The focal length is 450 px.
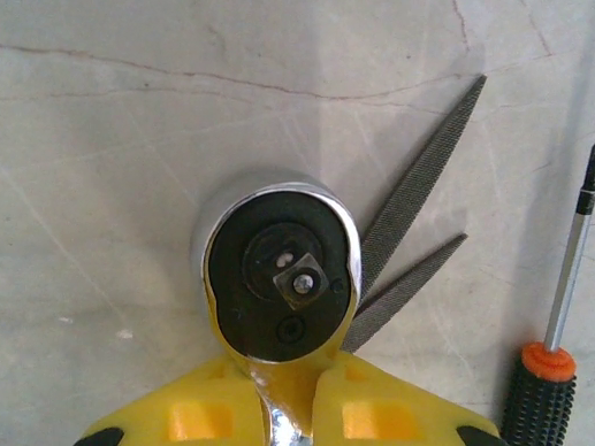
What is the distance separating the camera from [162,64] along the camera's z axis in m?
0.069

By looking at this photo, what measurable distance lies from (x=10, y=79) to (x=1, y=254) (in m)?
0.029

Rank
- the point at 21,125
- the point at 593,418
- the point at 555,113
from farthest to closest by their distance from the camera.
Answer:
the point at 593,418, the point at 555,113, the point at 21,125

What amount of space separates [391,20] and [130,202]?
54 millimetres

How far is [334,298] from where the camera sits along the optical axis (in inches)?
3.15

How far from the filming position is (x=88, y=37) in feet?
0.212

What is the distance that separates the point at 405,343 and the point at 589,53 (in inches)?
2.73

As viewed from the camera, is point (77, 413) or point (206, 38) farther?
point (77, 413)

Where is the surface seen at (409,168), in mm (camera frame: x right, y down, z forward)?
(21, -10, 86)

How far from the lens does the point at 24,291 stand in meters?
0.078

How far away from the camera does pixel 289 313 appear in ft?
0.257

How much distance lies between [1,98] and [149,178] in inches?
0.96

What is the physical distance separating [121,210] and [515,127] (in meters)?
0.075

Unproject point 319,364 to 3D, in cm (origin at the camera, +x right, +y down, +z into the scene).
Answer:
(0.4, 2.6, 8.3)

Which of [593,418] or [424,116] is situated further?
[593,418]

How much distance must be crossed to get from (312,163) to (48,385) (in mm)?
66

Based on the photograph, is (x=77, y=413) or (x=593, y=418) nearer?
(x=77, y=413)

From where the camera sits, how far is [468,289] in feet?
0.333

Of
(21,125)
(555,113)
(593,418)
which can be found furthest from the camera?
(593,418)

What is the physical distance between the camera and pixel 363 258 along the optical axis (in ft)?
0.296

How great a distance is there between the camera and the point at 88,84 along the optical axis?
67 mm

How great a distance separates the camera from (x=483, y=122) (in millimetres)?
86

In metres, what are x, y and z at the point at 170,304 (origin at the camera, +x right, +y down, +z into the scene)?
(-0.024, 0.015, 0.085)
